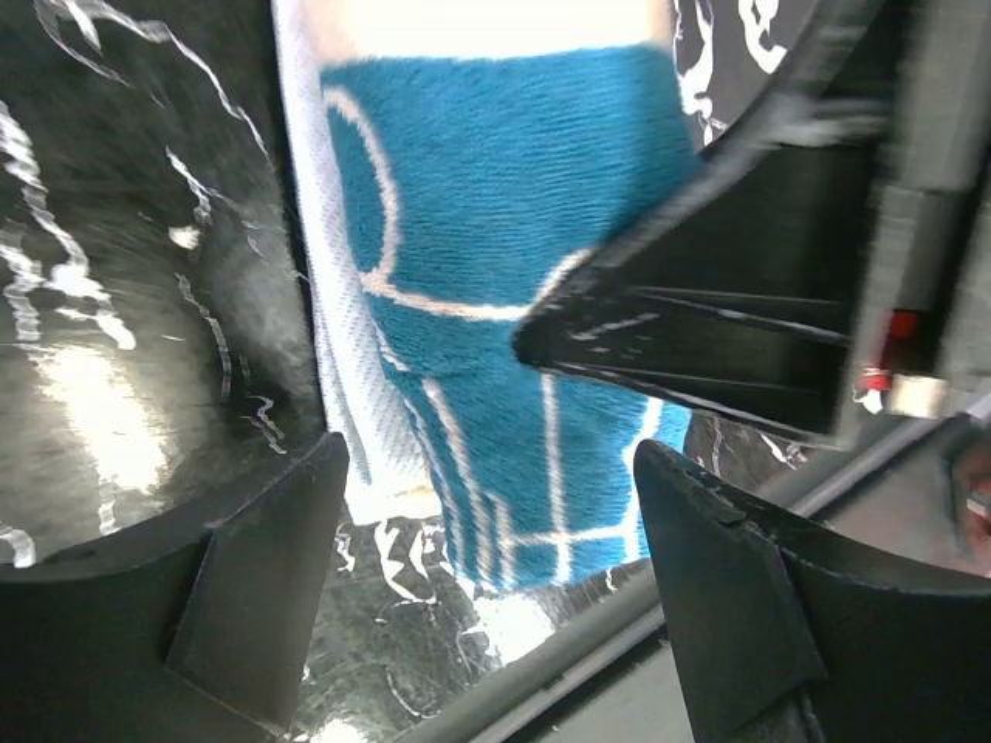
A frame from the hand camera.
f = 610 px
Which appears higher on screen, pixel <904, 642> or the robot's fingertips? The robot's fingertips.
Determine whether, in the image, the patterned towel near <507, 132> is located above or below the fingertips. Above.
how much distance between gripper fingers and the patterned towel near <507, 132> About 0.075 m.
